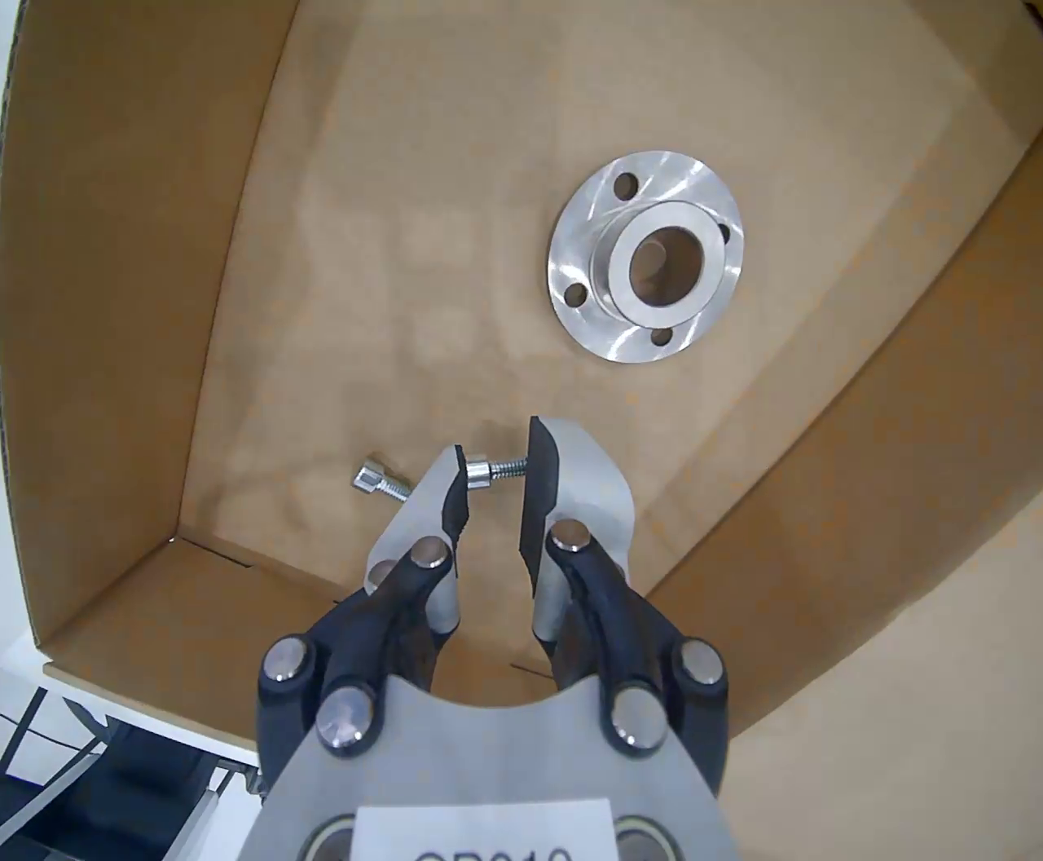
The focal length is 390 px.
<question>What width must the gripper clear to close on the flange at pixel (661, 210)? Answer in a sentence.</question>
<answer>The flange at pixel (661, 210) has a width of 6.1 cm.</answer>
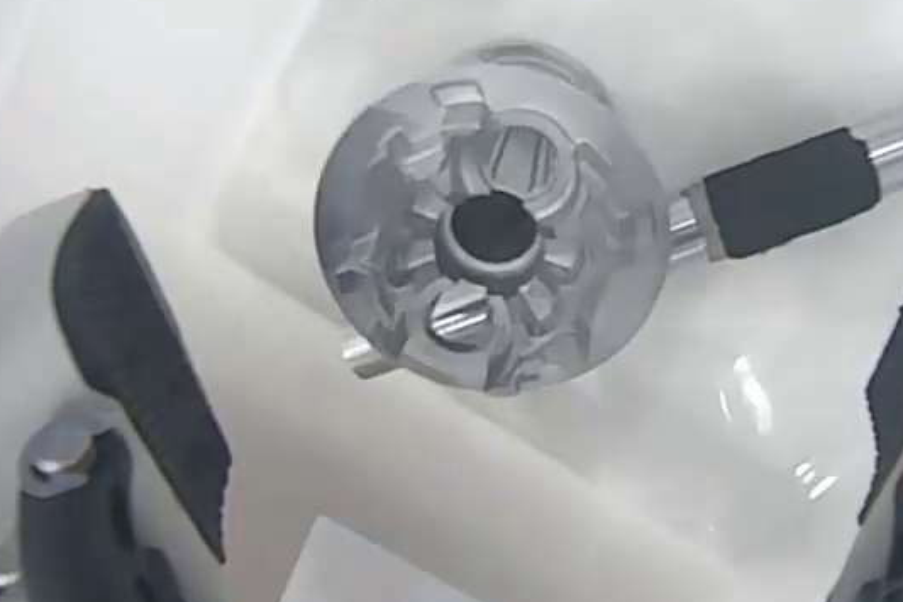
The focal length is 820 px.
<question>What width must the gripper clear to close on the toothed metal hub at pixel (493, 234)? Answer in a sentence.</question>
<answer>The toothed metal hub at pixel (493, 234) has a width of 5.5 cm.</answer>
